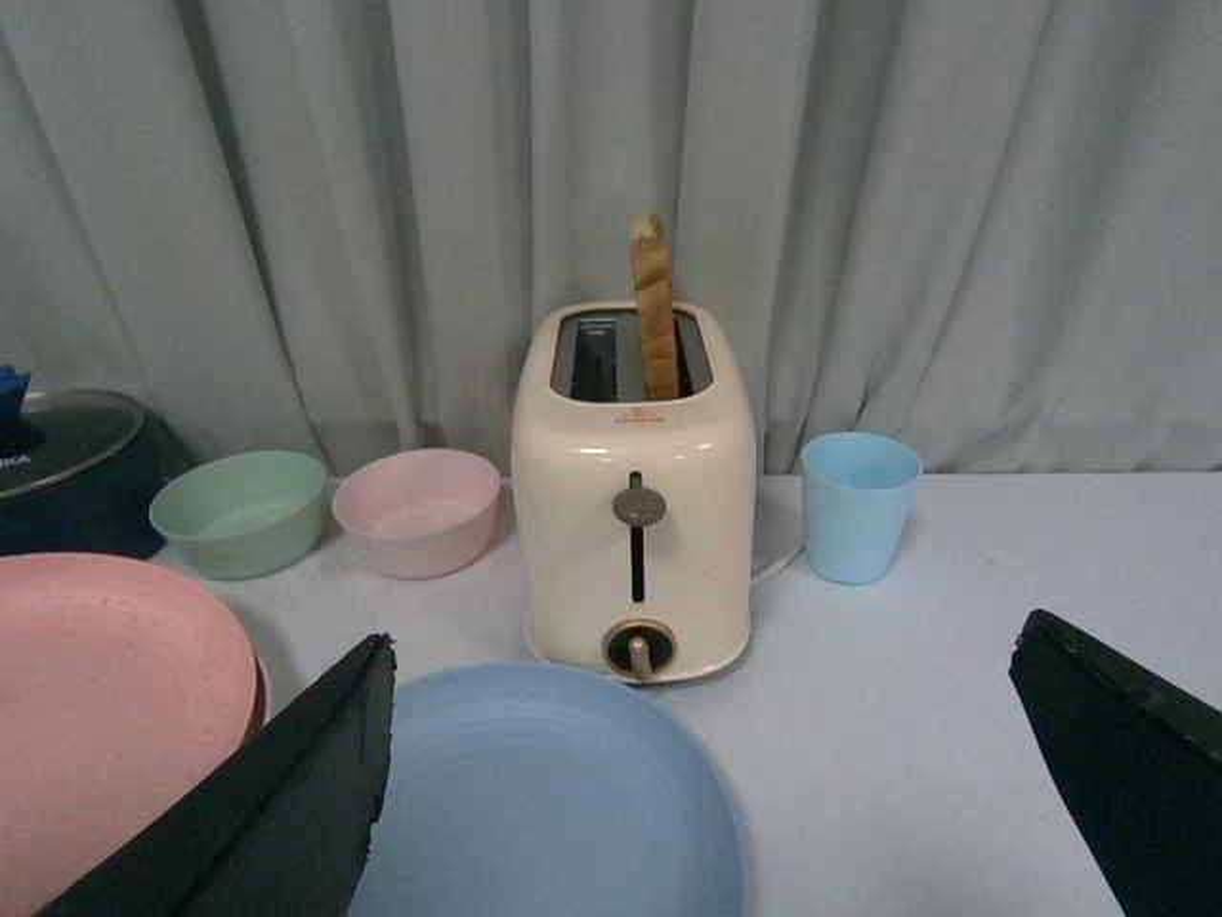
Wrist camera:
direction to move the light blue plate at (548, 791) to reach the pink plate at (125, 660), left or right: left
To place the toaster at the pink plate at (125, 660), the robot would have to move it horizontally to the left in the image.
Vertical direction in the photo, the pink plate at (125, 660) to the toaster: up.
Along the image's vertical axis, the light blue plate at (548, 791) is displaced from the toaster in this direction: down.
